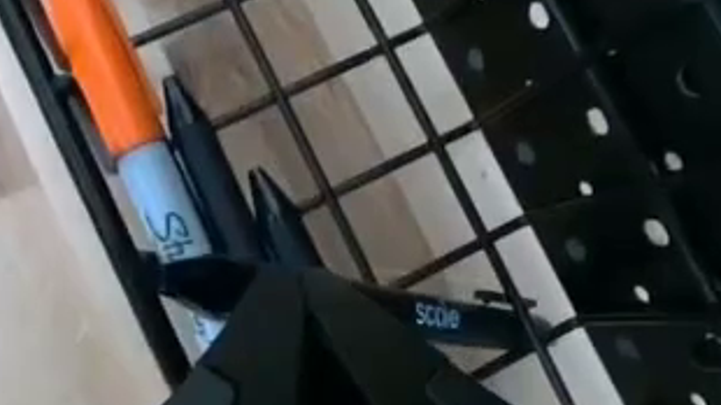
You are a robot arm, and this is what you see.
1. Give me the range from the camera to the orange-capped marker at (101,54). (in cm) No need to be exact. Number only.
16
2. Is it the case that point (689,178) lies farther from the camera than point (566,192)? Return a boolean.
False
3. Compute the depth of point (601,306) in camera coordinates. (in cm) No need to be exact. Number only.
19
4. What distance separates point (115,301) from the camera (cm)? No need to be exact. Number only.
18
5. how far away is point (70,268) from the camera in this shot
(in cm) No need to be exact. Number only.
18
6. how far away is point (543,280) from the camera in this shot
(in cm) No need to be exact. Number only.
20
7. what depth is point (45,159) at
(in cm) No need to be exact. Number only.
18
